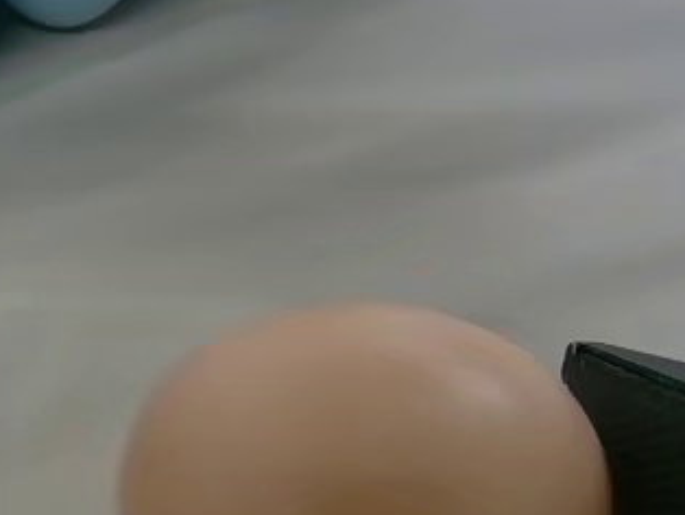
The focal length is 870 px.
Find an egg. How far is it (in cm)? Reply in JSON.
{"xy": [363, 489], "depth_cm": 7.2}
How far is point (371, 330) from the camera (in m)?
0.083
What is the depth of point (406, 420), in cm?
7.4
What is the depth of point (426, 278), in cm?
13.1
